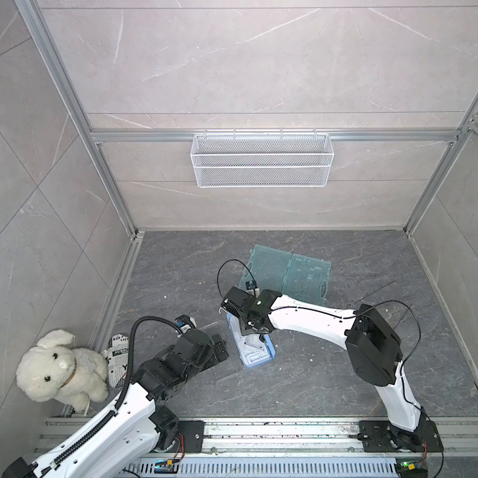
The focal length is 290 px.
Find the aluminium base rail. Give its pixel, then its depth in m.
(223, 437), 0.765 m
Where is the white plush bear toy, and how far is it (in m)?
(82, 377), 0.762 m
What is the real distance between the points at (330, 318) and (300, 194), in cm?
68.3
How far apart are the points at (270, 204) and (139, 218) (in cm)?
55.9
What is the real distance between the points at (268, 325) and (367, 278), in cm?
58.2
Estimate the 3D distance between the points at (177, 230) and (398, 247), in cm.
92.1
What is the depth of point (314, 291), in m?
1.03
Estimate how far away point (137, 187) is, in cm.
111.0
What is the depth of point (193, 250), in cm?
116.7
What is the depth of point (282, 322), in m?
0.61
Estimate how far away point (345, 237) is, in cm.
120.8
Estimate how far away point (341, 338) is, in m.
0.52
